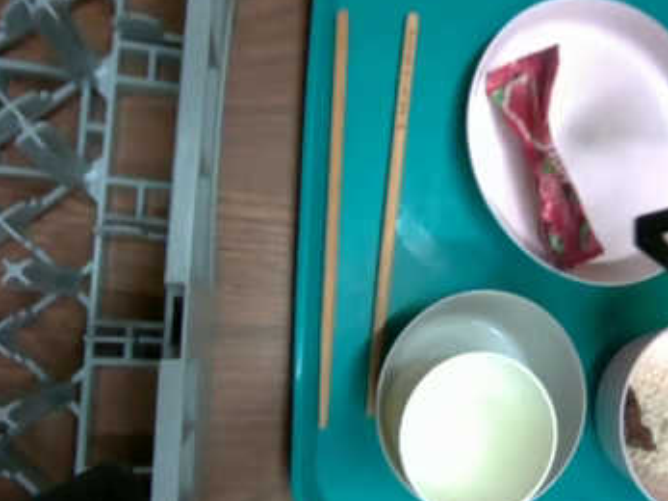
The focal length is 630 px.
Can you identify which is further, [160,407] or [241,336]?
[241,336]

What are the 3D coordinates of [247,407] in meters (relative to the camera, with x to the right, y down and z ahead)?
(-0.046, 0.086, 0.351)

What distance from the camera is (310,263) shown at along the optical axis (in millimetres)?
359

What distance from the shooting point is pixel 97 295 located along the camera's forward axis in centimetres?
32.9

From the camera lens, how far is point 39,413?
303 millimetres

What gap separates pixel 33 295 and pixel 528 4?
0.334 meters

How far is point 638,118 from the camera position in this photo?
15.75 inches

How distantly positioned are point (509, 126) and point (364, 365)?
0.168m

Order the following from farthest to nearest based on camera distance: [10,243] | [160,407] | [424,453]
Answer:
[10,243] → [424,453] → [160,407]

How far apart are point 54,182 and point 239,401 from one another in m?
0.145

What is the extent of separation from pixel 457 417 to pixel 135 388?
0.167m

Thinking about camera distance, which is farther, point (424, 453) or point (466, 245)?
point (466, 245)

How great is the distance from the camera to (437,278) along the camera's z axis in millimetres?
372

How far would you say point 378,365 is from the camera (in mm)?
357

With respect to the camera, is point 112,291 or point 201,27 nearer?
point 201,27

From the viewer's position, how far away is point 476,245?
377 mm

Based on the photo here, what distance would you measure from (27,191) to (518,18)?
0.936 feet

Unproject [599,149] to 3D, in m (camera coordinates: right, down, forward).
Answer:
(0.175, -0.067, 0.393)

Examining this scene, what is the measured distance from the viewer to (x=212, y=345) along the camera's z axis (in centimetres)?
35.0

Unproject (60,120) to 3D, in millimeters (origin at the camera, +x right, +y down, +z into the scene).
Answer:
(-135, -65, 346)

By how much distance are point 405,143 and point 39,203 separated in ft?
0.632

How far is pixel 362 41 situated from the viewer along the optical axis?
0.378 m

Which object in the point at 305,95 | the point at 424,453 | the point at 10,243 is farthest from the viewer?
the point at 305,95
